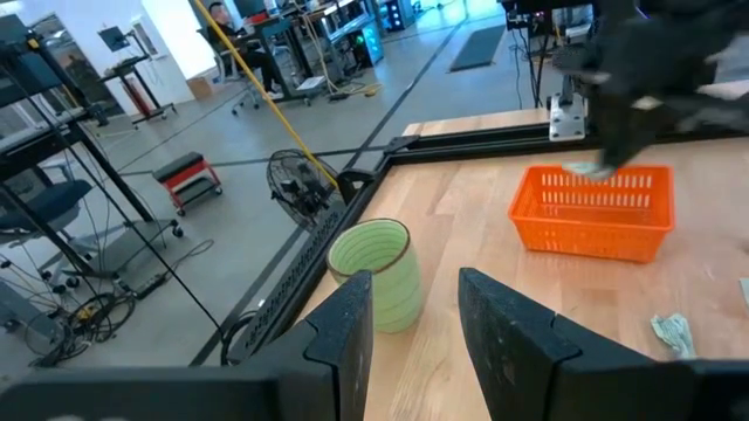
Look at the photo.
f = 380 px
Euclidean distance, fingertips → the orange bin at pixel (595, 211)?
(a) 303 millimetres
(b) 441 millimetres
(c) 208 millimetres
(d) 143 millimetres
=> b
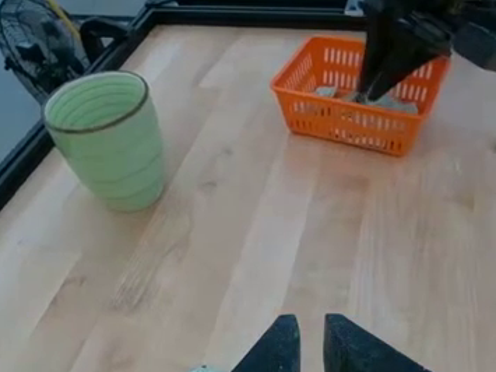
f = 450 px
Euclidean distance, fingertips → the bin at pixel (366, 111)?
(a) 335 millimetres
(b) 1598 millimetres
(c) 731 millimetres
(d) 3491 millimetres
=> a
